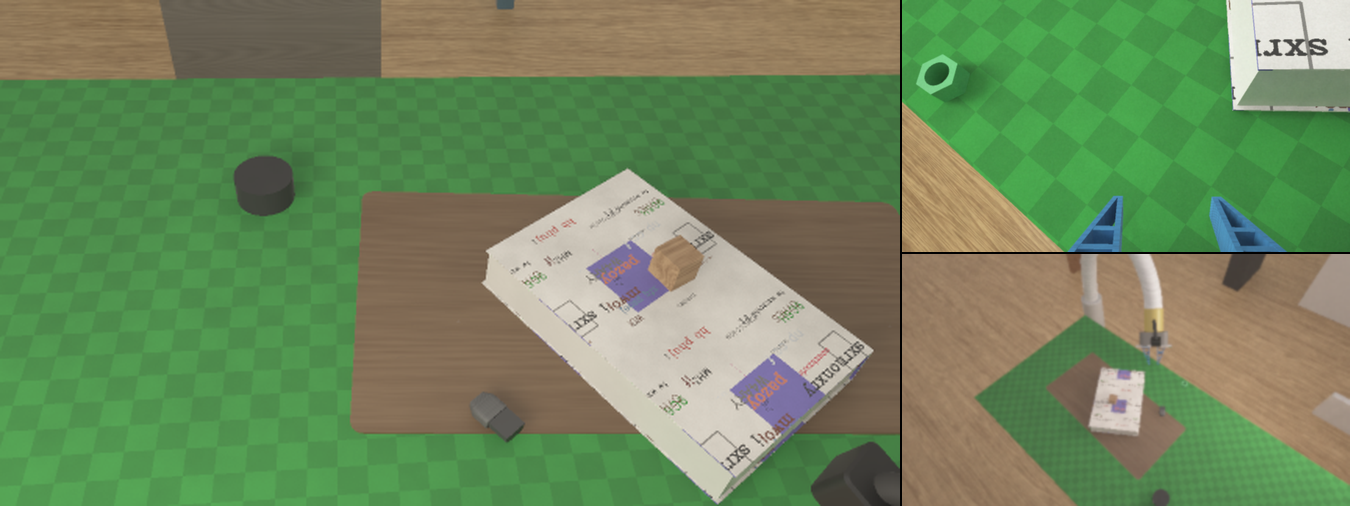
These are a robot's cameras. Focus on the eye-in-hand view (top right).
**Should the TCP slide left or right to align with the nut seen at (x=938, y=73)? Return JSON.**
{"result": "left"}

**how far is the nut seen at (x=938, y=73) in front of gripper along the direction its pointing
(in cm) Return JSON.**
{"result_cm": 6.9}

